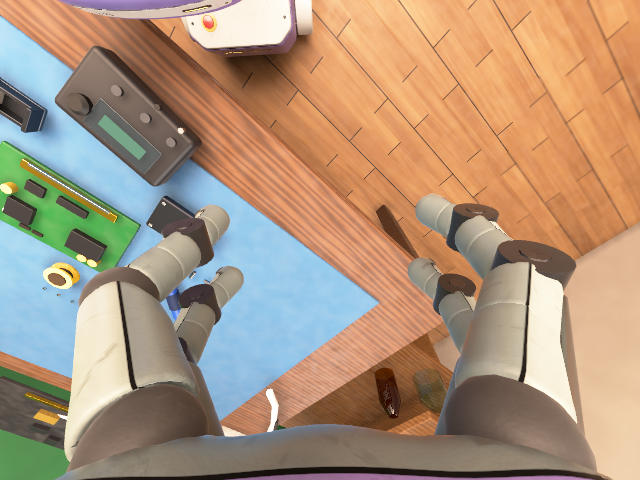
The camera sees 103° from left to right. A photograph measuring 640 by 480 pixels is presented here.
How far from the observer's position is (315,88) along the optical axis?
1104 mm

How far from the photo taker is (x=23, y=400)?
0.914m

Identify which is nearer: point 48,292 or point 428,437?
point 428,437

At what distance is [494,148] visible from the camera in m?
1.224

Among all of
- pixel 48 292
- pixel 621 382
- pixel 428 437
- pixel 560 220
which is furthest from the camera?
pixel 560 220

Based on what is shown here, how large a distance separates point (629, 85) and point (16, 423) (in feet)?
9.443

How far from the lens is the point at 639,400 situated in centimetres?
105.7

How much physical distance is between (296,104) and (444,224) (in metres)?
1.199

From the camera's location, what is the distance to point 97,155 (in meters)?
0.520

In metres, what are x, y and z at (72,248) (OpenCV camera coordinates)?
(-0.585, 0.020, 0.601)

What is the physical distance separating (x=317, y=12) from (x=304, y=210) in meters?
0.902

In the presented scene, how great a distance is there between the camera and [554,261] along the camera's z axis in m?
0.068

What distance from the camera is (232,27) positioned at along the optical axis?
2.652 feet

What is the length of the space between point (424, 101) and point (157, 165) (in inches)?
43.84

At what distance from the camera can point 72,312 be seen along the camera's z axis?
0.735 metres

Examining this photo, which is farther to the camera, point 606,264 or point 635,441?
point 606,264

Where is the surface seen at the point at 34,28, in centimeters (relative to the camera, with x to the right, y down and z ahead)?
(-48.0, -35.5, 42.7)

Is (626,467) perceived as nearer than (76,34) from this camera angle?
No

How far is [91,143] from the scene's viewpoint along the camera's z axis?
1.668 feet

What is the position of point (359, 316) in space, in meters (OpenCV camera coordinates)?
(0.115, 0.223, 0.740)

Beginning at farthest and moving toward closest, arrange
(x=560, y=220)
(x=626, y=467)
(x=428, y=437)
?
1. (x=560, y=220)
2. (x=626, y=467)
3. (x=428, y=437)

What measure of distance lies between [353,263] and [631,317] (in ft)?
5.066

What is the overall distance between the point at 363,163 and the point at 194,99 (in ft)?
2.988
